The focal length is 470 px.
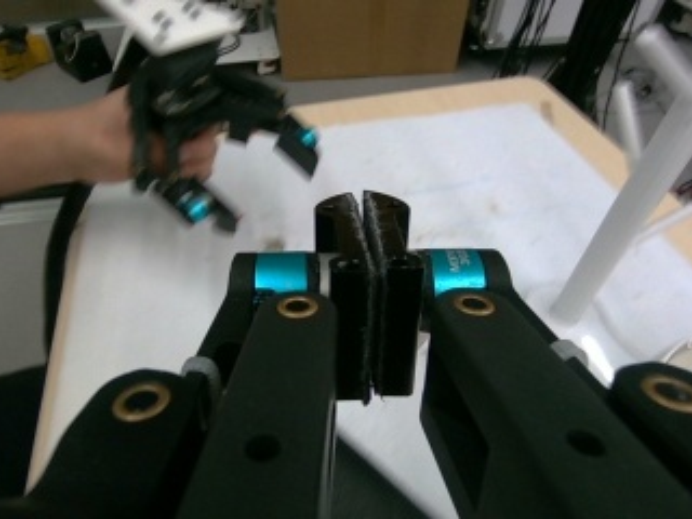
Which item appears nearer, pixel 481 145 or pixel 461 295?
pixel 461 295

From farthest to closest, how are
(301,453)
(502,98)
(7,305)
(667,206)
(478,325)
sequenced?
(7,305)
(502,98)
(667,206)
(478,325)
(301,453)

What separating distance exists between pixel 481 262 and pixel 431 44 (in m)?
2.01

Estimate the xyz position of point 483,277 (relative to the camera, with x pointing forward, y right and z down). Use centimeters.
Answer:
(9.0, 2.6, 0.3)

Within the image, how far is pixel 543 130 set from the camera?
54.2 centimetres

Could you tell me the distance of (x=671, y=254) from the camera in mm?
412

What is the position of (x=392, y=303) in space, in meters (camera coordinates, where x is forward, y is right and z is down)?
(0.086, 0.008, 0.008)

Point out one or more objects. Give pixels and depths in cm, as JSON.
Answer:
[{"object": "pole", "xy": [664, 163], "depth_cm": 24.8}]

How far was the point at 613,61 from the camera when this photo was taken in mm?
2089

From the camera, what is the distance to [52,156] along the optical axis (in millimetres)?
330

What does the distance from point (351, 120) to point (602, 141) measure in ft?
0.95

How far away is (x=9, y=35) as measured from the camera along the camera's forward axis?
1884 mm

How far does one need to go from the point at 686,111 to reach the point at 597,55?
117.8cm

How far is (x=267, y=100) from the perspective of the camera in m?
0.34

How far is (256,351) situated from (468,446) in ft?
0.12

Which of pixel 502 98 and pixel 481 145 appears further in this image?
pixel 502 98

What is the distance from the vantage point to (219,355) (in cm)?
7.4

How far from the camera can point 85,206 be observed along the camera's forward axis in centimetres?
44.0
